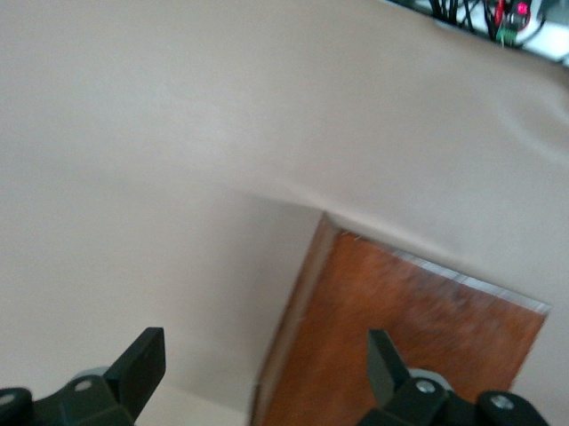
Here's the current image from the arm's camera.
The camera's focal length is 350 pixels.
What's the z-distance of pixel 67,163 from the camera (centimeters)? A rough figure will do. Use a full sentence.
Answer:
Pixel 67,163 sits 60 centimeters from the camera.
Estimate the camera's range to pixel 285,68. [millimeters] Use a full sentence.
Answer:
The distance between the lens and pixel 285,68 is 570 millimeters.
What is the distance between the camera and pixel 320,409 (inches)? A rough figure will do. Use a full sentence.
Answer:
In this image, the depth of pixel 320,409 is roughly 16 inches.
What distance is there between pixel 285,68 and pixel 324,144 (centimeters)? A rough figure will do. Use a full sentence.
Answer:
Pixel 324,144 lies at a distance from pixel 285,68 of about 14 centimeters.
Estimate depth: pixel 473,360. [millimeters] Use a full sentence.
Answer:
In this image, the depth of pixel 473,360 is roughly 392 millimeters.
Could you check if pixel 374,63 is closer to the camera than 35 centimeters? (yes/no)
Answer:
no
